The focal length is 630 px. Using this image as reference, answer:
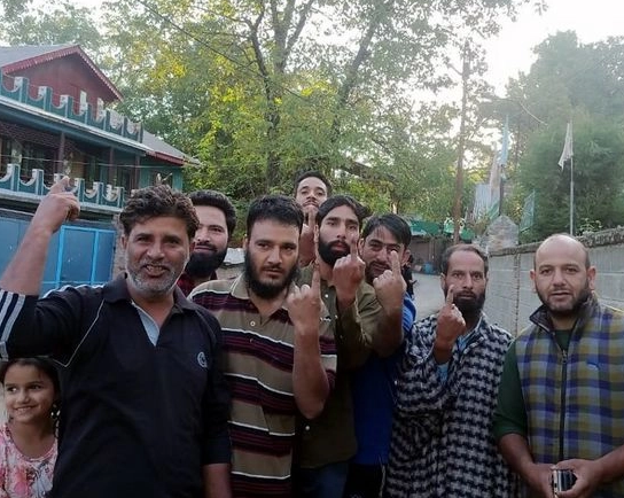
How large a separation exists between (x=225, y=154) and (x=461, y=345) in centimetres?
1727

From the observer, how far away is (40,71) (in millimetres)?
19645

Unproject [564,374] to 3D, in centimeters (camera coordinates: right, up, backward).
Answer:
(91, -45, -225)

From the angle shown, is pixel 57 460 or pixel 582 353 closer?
pixel 57 460

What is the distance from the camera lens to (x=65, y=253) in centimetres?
1431

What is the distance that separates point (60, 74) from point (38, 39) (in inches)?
626

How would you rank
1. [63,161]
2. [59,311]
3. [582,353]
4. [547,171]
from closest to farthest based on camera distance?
[59,311] → [582,353] → [547,171] → [63,161]

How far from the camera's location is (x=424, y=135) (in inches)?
580

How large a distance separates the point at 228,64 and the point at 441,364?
543 inches

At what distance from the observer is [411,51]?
13795 mm

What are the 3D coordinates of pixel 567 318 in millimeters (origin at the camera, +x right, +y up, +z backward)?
(955, -260, -2344)

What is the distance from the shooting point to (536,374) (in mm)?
2295

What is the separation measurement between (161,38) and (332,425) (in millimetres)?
14297

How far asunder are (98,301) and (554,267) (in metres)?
1.62

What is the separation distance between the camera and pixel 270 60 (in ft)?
49.8

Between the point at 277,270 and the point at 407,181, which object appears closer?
the point at 277,270

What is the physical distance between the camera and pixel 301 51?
14.4 metres

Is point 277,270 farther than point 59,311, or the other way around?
point 277,270

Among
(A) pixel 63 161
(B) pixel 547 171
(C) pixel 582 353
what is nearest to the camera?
(C) pixel 582 353

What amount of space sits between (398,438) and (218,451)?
808 millimetres

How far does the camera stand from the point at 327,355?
2248 millimetres

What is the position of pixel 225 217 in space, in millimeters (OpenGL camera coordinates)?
(-457, 167, -3359)

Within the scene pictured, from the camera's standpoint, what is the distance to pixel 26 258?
1.75 metres
